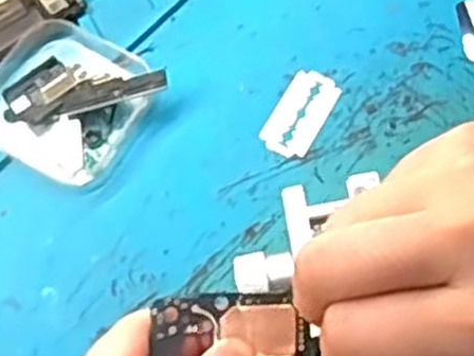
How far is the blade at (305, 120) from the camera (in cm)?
36.0
